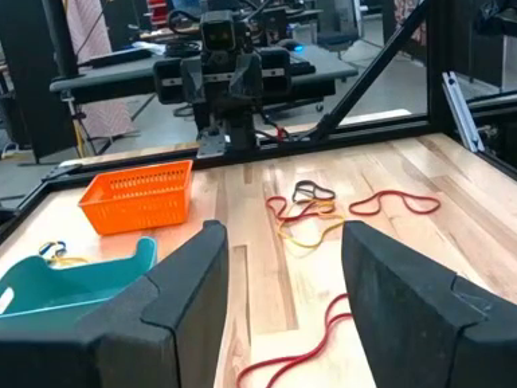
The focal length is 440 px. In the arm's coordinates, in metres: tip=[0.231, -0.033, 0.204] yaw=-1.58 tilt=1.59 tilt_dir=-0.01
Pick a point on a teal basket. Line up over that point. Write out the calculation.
Teal basket: pixel (53, 294)
Where the gripper would land: below the image
Error right in the image: about -0.247 m
Error up in the image: about 0.296 m
Image right, in the arm's axes = (cos(yaw), sin(yaw)) = (cos(-1.58), sin(-1.58)) = (-0.009, -1.000)
Image up, in the arm's axes = (-sin(yaw), cos(yaw)) = (1.000, -0.009)
Move = error right * image right + error up * image up = -0.247 * (-0.009, -1.000) + 0.296 * (1.000, -0.009) = (0.298, 0.244) m
Goal = tip + move = (0.231, -0.033) + (0.298, 0.244) = (0.529, 0.211) m
Length of the move = sqrt(0.298^2 + 0.244^2) = 0.385 m
Lined up already (within 0.02 m)? 0.385 >= 0.02, so no
